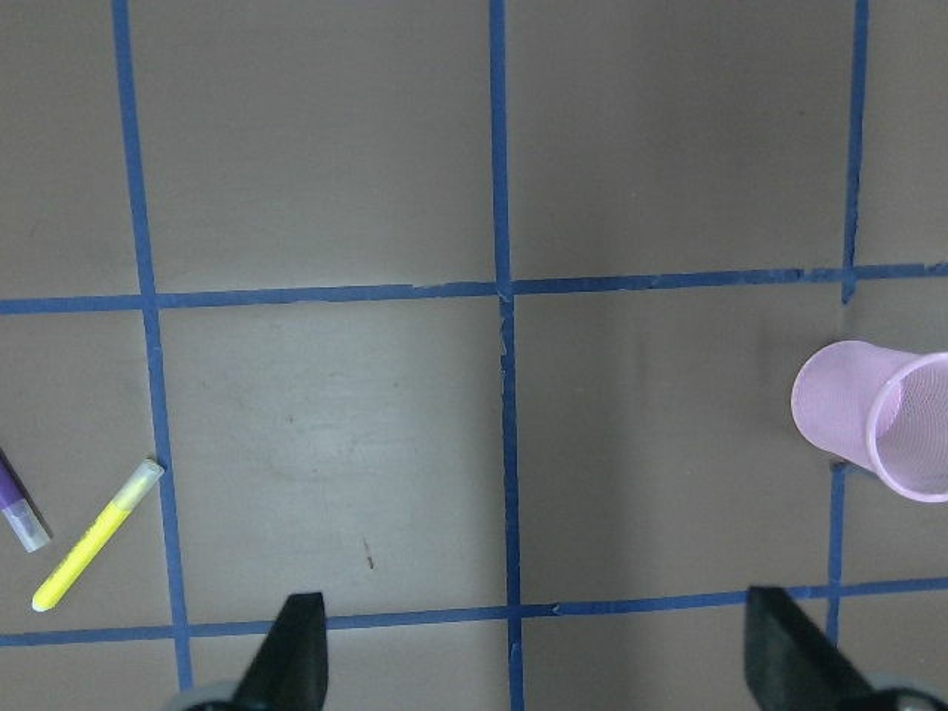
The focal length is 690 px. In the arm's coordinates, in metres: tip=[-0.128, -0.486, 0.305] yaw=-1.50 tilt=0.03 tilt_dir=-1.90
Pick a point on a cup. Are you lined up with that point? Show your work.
Cup: at (873, 418)
Where the gripper would land: (485, 383)
Gap right in the picture ≈ 0.217 m
Gap up in the picture ≈ -0.009 m
Picture right, in the arm's axes = (cos(yaw), sin(yaw)) = (cos(-1.50), sin(-1.50)) = (0.071, -0.997)
Picture up, in the arm's axes = (-sin(yaw), cos(yaw)) = (0.997, 0.071)
Move = gap right · picture right + gap up · picture up = 0.217 · (0.071, -0.997) + (-0.009) · (0.997, 0.071) = (0.006, -0.217) m
New position = tip + move = (-0.128, -0.486) + (0.006, -0.217) = (-0.122, -0.703) m
Distance to move = √(0.006² + (-0.217)²) = 0.217 m
Lined up (within 0.02 m)? 0.217 ≥ 0.02, so no
